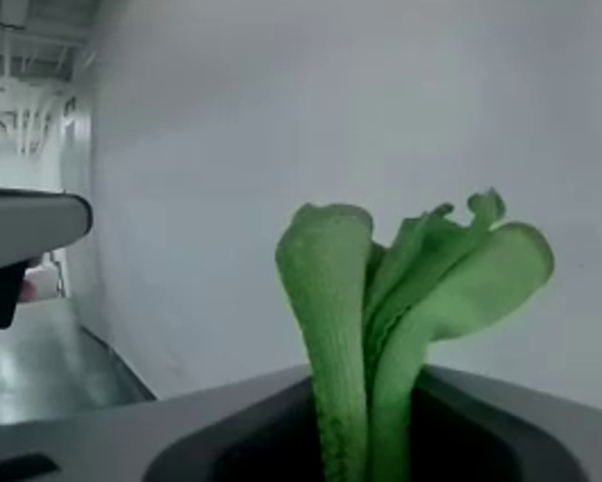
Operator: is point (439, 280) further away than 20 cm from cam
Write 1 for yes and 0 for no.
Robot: 0
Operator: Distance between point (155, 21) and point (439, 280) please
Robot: ~158.8 cm
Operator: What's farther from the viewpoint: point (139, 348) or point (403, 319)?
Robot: point (139, 348)
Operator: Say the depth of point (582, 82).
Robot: ~29.6 cm
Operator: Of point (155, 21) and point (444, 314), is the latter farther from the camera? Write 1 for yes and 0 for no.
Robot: 0
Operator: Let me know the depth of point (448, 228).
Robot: ~10.0 cm
